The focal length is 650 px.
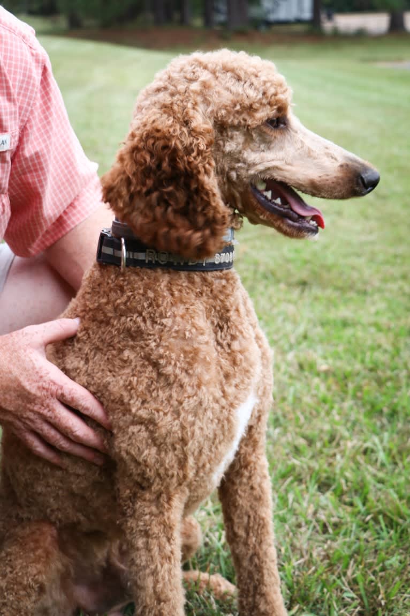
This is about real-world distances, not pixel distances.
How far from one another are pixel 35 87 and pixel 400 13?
34768mm

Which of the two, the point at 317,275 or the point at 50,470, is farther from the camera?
the point at 317,275

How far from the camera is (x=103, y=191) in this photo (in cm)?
148

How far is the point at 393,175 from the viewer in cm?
749

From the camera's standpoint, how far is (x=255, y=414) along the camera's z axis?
167cm

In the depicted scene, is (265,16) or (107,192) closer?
(107,192)

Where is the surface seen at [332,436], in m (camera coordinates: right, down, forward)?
(0.52, 0.52, 2.66)

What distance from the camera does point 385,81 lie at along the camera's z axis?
659 inches

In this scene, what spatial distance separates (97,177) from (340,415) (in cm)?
145

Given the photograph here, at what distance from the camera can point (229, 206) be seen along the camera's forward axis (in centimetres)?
161

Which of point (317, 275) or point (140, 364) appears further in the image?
point (317, 275)

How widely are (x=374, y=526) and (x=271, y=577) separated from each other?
60 cm

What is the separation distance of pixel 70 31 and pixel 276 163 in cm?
3533

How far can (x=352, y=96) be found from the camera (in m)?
14.2

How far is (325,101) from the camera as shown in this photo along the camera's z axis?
43.2ft

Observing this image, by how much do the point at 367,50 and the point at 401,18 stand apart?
796 centimetres

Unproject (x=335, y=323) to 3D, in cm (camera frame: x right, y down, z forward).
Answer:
(74, 9, 369)

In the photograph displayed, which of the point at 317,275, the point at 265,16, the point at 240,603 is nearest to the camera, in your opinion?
the point at 240,603

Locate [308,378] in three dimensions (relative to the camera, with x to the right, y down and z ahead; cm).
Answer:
(49, 33, 308)

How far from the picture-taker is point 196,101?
4.89 feet

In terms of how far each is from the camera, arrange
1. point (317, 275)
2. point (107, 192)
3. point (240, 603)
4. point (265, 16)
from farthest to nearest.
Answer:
point (265, 16) > point (317, 275) > point (240, 603) > point (107, 192)

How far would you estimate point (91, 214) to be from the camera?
1.97 metres

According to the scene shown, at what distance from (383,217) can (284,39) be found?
2609 centimetres
